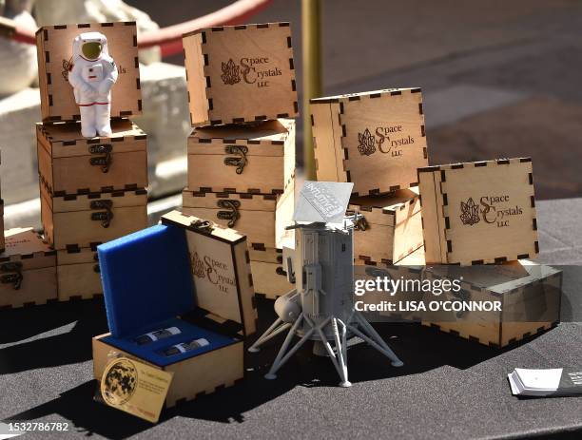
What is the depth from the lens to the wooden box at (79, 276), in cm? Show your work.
Opposite edges: (80, 247), (81, 298)
True size parallel to the image plane ~ 25.6 cm
Size in the image = sqrt((81 - 80)**2 + (298 - 247)**2) = 51 px
Focal length ~ 1020 px
Depth = focal length * true size / size in the image = 1020 * 25.6 / 51 = 512.0 cm
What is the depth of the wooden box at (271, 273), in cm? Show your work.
Opposite edges: (272, 249), (272, 299)
True size parallel to the image plane ~ 24.9 cm
Size in the image = 299 - 249 = 50 px
Depth = focal length * true size / size in the image = 1020 * 24.9 / 50 = 508.0 cm
